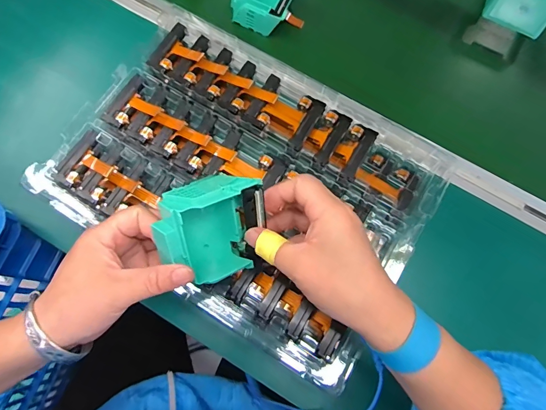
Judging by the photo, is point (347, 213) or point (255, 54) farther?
point (255, 54)

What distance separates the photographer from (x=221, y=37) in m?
0.437

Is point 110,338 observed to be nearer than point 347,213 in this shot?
No

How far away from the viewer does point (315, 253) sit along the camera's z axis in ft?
0.796

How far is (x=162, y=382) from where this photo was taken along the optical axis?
467mm

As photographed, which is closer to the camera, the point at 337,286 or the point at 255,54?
the point at 337,286

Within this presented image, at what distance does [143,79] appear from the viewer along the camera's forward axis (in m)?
0.409

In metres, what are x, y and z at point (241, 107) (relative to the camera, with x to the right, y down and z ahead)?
(-0.036, -0.111, 0.406)

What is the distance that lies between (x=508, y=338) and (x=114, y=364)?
54.6cm

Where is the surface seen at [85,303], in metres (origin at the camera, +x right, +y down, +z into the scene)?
(-0.129, 0.067, 0.240)

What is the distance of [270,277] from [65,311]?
0.610ft

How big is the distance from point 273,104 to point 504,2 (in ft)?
1.170

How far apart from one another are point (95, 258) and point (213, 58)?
10.97 inches

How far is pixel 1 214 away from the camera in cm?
34.4

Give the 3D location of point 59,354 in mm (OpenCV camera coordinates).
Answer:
(-151, 105, 246)

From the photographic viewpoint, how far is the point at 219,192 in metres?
0.259

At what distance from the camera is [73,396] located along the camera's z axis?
1.668 ft

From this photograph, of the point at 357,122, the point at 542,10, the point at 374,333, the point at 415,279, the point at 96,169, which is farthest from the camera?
the point at 415,279

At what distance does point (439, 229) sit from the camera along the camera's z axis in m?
0.575

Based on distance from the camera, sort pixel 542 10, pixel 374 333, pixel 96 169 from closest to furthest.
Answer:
pixel 374 333
pixel 96 169
pixel 542 10

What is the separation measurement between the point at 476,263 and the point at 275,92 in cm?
37.2

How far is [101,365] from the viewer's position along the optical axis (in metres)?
0.530

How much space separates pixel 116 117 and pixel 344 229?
0.292 metres
